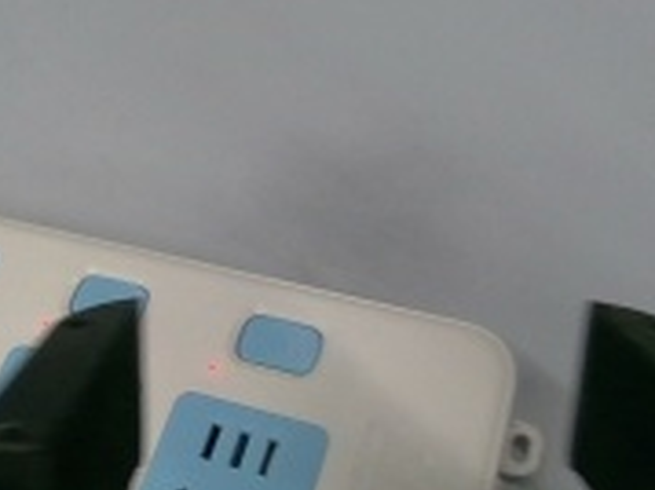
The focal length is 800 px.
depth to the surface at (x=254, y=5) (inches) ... 10.6
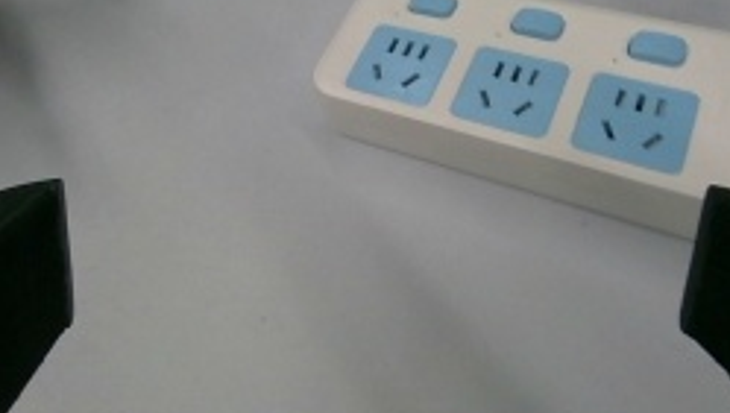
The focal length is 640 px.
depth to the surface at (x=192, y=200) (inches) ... 10.4
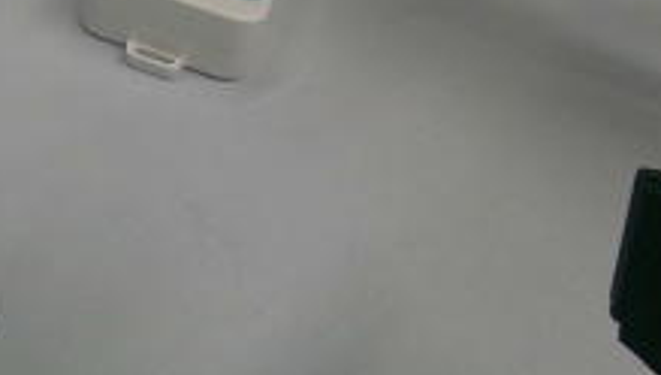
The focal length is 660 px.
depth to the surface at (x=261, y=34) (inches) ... 9.5
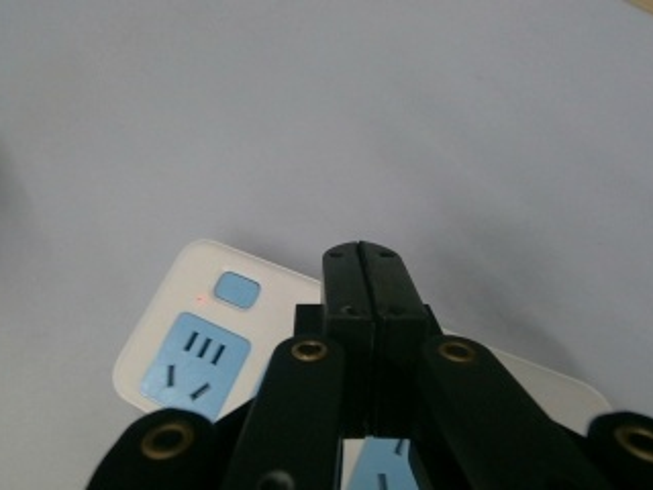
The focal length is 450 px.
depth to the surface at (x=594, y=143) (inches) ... 8.1
